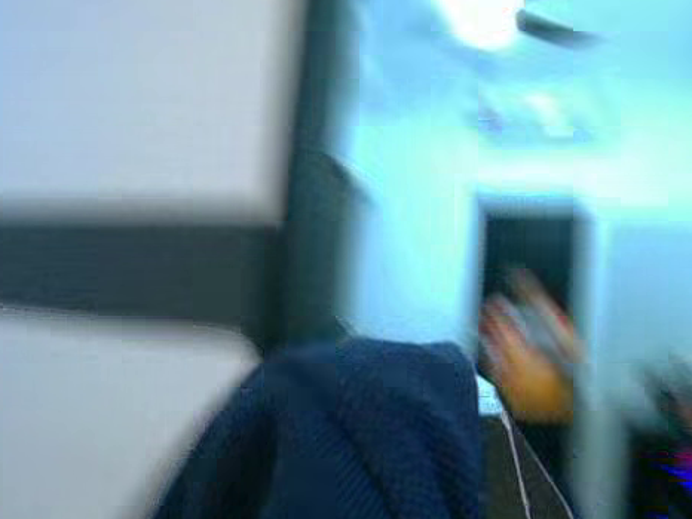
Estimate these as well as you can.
I want to know how far the spot at x=331, y=461 is from the camera. Use inches. Number only.
2.5
I want to know how far the spot at x=346, y=454 is from the camera. Use inches. Number only.
2.5
I want to know how far the spot at x=404, y=411 is from the camera. Use inches. Number only.
2.5
I want to know how far the spot at x=431, y=455 is from the camera. Use inches. Number only.
2.5
I want to know how far the spot at x=438, y=500 is from the camera. Use inches. Number only.
2.4
I want to know how far the spot at x=523, y=472 is from the camera. Use inches. Number only.
2.8
